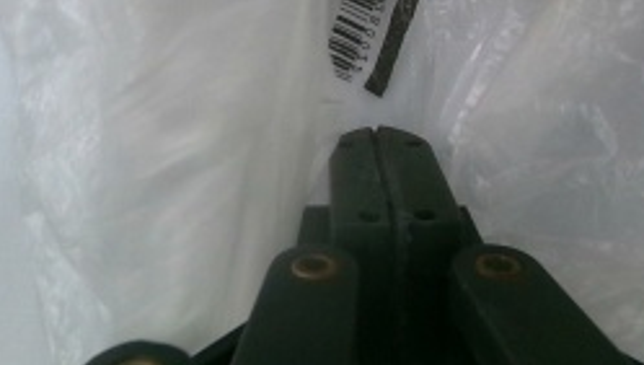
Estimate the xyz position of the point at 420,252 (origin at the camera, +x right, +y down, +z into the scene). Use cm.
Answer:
(1.3, 0.9, 7.7)

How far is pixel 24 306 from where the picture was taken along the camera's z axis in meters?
0.13

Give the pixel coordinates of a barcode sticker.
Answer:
(381, 3)

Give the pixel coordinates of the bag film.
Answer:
(159, 89)

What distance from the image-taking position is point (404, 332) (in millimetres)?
79

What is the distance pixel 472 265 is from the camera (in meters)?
0.07

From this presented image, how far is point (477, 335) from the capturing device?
6.5cm

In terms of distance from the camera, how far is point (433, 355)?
0.261 ft

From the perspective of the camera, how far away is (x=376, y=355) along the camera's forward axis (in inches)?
3.14

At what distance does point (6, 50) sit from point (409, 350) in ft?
0.36

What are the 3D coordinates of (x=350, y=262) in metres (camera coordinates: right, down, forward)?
(0.004, 0.010, 0.072)

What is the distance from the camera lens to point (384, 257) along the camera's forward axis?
78 millimetres

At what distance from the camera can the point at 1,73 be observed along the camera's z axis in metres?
0.13
